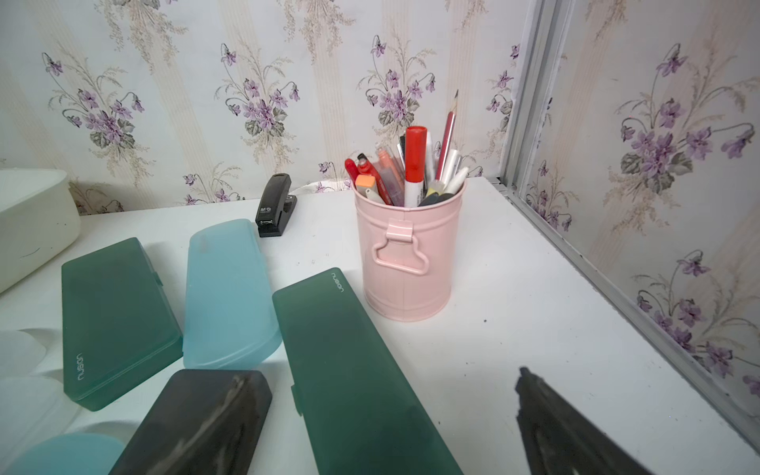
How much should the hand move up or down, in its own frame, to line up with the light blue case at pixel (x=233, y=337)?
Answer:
Down: 81 mm
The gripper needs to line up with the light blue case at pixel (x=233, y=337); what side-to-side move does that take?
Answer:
Left: 124 mm
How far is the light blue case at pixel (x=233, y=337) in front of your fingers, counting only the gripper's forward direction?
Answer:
100 mm
